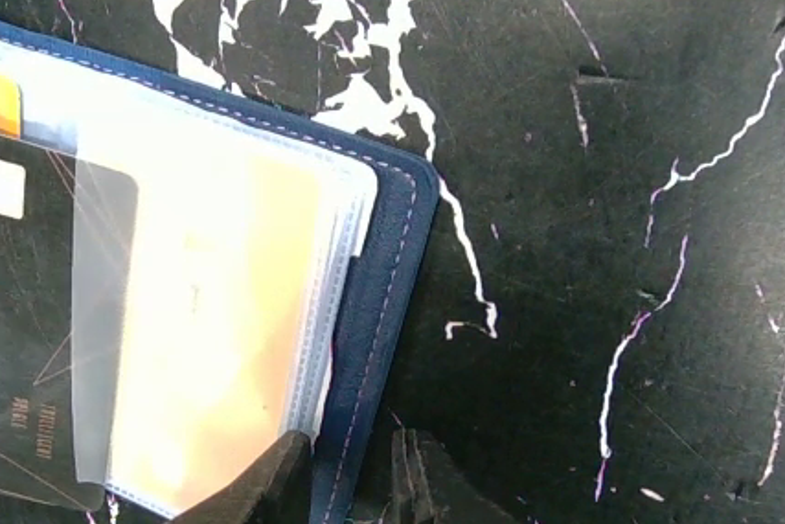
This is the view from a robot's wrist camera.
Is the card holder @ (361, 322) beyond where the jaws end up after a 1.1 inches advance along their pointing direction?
Nope.
